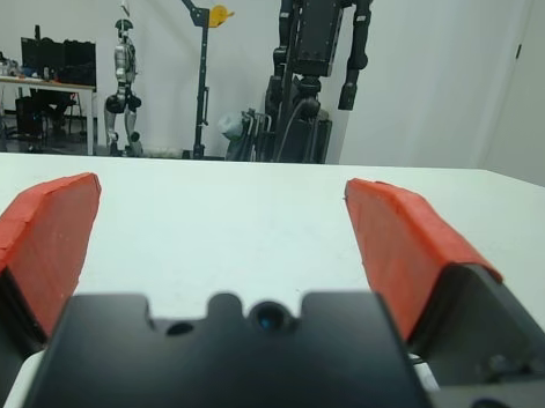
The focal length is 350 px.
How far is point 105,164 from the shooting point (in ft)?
1.727

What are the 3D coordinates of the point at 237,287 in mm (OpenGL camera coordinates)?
(-26, -62, -257)

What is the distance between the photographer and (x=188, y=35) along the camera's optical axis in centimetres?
244.1

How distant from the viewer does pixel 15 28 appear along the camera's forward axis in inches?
129.17

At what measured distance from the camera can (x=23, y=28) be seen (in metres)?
3.300

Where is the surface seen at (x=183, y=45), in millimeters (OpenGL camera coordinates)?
(-633, 1126, -2455)

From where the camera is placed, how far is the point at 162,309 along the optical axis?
21.7cm

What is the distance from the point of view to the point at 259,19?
2581mm

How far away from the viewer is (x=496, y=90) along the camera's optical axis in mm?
2523

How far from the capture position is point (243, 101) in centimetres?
269.0

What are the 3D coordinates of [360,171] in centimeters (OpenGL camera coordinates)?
(16.5, 6.1, -69.3)

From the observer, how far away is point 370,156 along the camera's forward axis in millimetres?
2448
